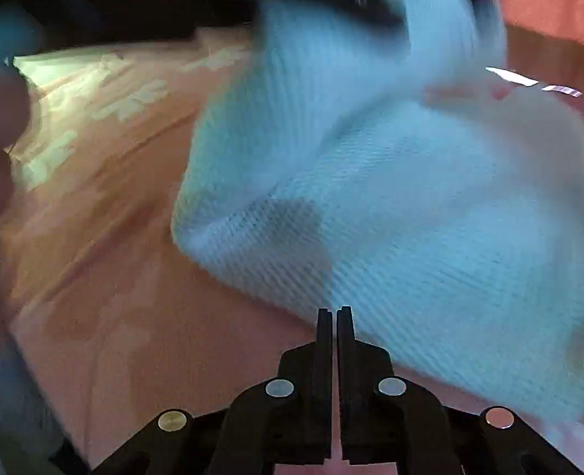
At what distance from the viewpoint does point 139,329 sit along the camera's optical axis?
176mm

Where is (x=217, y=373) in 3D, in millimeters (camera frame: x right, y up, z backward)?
(-37, -65, -154)

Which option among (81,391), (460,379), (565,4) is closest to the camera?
(460,379)

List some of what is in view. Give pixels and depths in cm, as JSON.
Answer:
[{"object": "pink blanket", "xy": [121, 323], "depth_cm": 18.0}]

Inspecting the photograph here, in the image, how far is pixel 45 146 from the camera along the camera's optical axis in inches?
14.73

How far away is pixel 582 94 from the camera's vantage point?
294 millimetres

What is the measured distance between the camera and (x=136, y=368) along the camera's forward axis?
0.527 feet

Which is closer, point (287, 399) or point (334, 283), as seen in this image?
point (287, 399)

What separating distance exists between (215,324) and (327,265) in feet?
0.22

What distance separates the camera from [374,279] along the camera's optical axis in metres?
0.15

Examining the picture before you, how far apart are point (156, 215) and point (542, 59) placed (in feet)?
1.49

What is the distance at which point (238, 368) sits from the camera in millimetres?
155

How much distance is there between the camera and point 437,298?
147 mm

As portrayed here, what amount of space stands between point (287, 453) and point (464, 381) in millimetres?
98

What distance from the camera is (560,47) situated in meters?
0.27

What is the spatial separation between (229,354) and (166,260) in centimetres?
7.9

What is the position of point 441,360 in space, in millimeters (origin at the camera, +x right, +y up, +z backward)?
(64, -54, -133)

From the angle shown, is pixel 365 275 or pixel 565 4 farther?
pixel 565 4
